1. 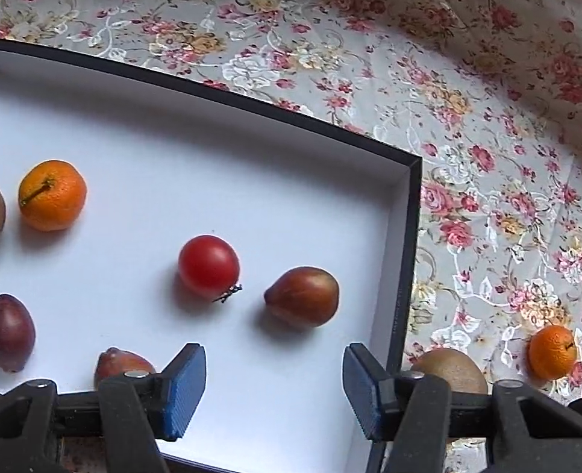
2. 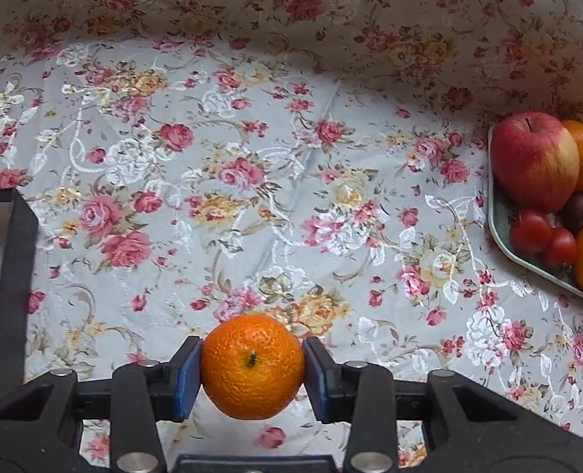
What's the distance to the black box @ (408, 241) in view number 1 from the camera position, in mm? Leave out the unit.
276

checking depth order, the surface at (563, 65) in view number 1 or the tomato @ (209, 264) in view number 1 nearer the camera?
tomato @ (209, 264) in view number 1

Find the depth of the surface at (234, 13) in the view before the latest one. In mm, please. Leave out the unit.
378

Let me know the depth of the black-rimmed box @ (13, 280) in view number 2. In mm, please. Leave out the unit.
171

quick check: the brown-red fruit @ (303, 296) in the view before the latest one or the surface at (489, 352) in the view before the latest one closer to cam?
brown-red fruit @ (303, 296) in the view before the latest one

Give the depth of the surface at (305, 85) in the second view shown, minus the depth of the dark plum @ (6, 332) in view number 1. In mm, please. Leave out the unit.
110

